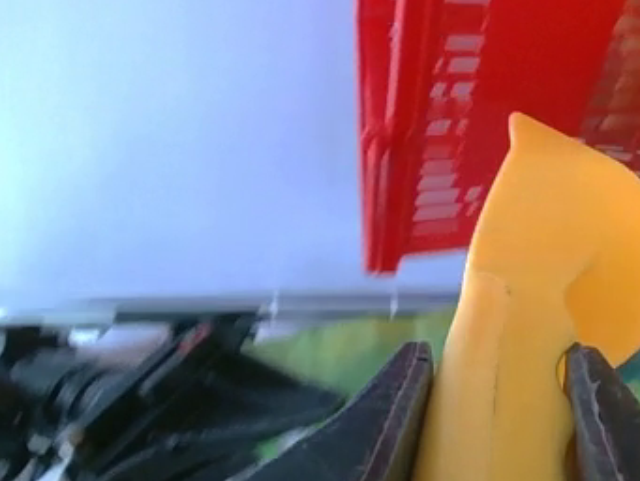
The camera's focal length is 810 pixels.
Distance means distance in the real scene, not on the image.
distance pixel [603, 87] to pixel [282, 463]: 43.5 cm
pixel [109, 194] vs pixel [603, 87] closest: pixel [603, 87]
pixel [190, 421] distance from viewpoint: 43.4 cm
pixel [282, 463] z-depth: 9.2 cm
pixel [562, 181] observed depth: 17.7 cm
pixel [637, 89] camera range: 47.6 cm
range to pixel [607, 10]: 42.7 cm
